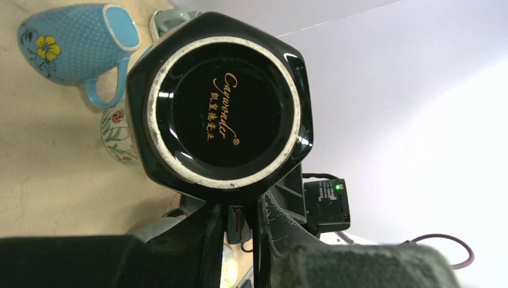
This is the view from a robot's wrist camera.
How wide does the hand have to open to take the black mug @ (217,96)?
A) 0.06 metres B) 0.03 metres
A

